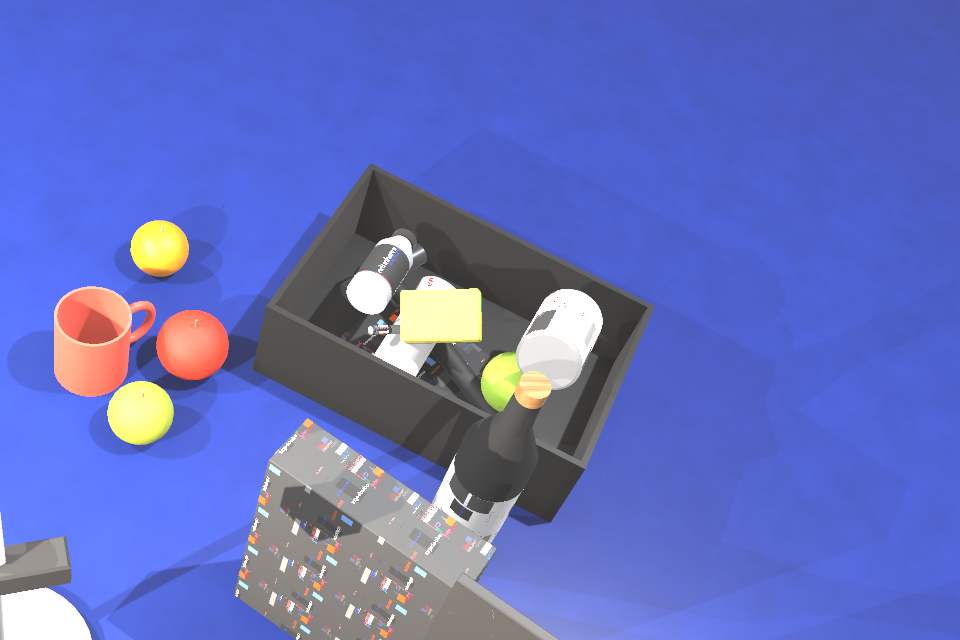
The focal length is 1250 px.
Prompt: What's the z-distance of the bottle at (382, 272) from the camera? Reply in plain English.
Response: Roughly 1.40 m.

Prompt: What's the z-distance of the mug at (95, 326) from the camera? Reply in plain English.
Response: Roughly 1.37 m.

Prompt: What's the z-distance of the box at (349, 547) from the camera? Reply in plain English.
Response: Roughly 1.07 m.

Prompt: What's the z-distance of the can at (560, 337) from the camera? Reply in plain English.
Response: Roughly 1.33 m.

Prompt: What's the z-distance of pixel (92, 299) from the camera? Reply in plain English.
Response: Roughly 1.33 m.

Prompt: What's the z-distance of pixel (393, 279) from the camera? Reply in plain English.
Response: Roughly 1.41 m.

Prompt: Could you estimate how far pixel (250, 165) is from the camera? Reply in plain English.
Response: About 1.61 m.

